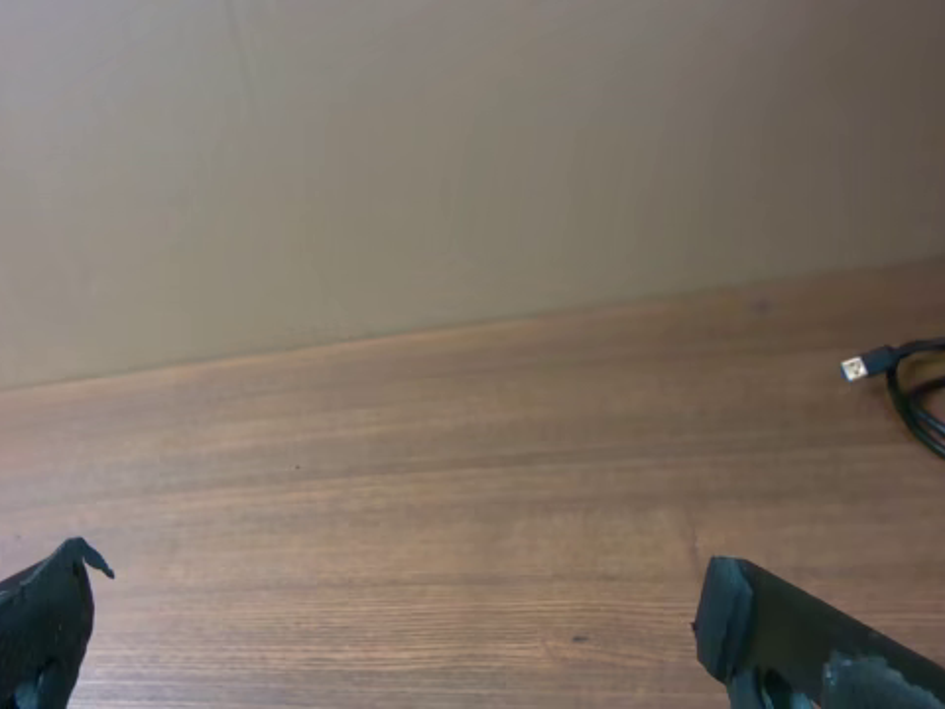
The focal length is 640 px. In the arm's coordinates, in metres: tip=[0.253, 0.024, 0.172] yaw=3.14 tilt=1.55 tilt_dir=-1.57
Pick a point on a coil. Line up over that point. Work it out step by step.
Coil: pixel (908, 396)
Where the gripper would land: below the image
Offset right in the image ≈ 0.278 m
Offset up in the image ≈ 0.270 m
Image right, in the arm's axes = (cos(yaw), sin(yaw)) = (cos(3.14), sin(3.14)) = (-1.000, 0.002)
Image up, in the arm's axes = (-sin(yaw), cos(yaw)) = (-0.002, -1.000)
Move = offset right × image right + offset up × image up = 0.278 × (-1.000, 0.002) + 0.270 × (-0.002, -1.000) = (-0.279, -0.269) m
Goal = tip + move = (0.253, 0.024) + (-0.279, -0.269) = (-0.026, -0.245) m
Length of the move = √((-0.279)² + (-0.269)²) = 0.388 m
Lined up already (within 0.02 m)? 0.388 ≥ 0.02, so no
